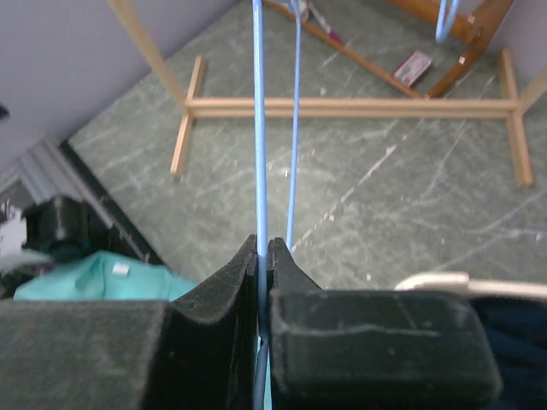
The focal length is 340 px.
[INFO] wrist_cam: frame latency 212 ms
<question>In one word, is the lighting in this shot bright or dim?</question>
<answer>Dim</answer>
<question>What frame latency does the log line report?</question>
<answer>The log line reports a frame latency of 212 ms.</answer>
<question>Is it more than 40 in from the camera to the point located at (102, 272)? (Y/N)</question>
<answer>N</answer>
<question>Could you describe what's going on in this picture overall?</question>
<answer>The camera looks down past a dark gripper, with a thin light blue loop running vertically through the middle of the view. Below is a grey marble-patterned floor with a light wooden frame standing on it. Teal fabric lies at the lower left, and some dark fabric is at the lower right.</answer>
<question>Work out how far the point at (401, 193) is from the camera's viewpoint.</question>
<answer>About 22.2 in from the camera.</answer>
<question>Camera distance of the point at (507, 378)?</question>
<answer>13.9 in from the camera.</answer>
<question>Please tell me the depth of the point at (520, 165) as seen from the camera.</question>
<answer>Close to 21.0 in.</answer>
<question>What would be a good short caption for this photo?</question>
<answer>Gripper with blue loop above wooden frame</answer>
